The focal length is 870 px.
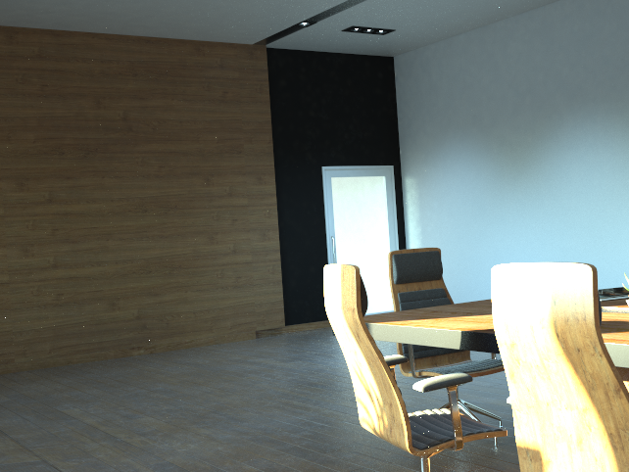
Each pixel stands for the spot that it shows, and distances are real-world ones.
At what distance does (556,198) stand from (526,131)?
917 mm

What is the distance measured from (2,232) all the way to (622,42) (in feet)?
22.5

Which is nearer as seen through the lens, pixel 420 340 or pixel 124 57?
pixel 420 340

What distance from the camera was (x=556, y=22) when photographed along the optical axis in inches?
386

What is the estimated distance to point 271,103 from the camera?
444 inches

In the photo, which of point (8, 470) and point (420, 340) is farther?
point (8, 470)

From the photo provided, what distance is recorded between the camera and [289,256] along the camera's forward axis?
1133 cm

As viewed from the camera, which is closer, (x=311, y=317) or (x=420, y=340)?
(x=420, y=340)

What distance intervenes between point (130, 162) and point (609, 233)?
5456 mm

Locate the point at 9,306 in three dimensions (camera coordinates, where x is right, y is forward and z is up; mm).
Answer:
(-3254, 9343, -748)

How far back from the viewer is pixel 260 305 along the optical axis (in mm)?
10960

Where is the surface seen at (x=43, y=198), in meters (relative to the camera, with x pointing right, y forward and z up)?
(-2.96, 9.58, 0.41)

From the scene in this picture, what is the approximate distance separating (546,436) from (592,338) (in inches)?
18.7

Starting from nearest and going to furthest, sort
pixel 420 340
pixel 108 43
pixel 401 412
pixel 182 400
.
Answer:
pixel 401 412
pixel 420 340
pixel 182 400
pixel 108 43

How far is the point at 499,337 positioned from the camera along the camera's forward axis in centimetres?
268

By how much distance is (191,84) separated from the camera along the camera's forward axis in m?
10.6

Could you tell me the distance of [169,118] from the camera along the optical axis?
1040 centimetres

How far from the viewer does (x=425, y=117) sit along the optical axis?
38.9 feet

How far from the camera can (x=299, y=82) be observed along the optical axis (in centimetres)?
1151

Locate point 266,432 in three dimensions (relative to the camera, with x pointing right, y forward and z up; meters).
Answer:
(-0.31, 5.59, -1.27)

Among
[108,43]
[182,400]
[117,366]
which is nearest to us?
[182,400]

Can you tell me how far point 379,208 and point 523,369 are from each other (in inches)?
376

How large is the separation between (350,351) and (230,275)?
23.8ft
